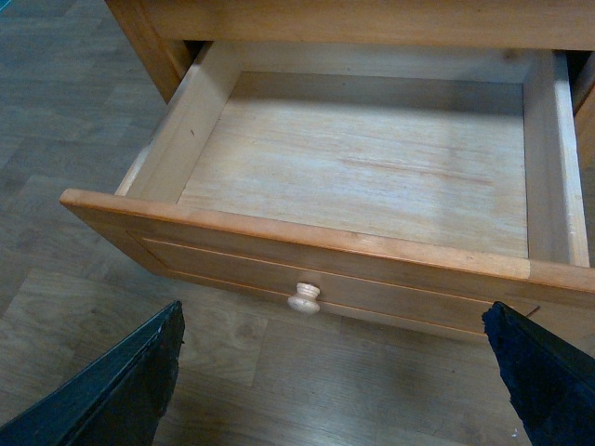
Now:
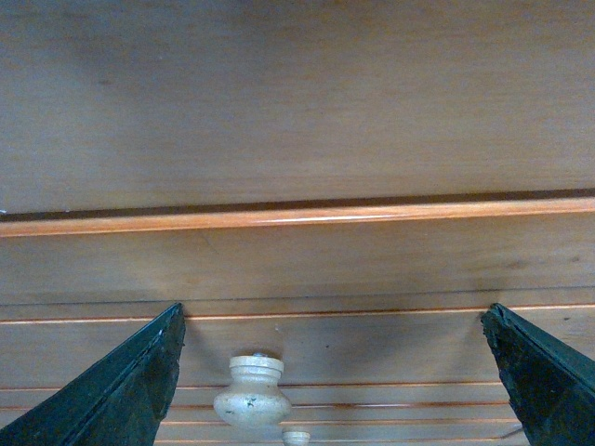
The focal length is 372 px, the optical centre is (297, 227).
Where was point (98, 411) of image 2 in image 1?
on the gripper
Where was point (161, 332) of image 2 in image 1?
on the gripper
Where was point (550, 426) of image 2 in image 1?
on the gripper
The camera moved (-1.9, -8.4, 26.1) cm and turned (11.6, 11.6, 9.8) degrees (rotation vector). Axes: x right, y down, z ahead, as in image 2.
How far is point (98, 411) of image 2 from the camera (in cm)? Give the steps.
In image 1: it moves with the camera, so can't triangulate
Estimated depth ≈ 6.4 cm
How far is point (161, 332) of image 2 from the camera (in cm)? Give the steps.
In image 1: it moves with the camera, so can't triangulate
Estimated depth ≈ 8.1 cm
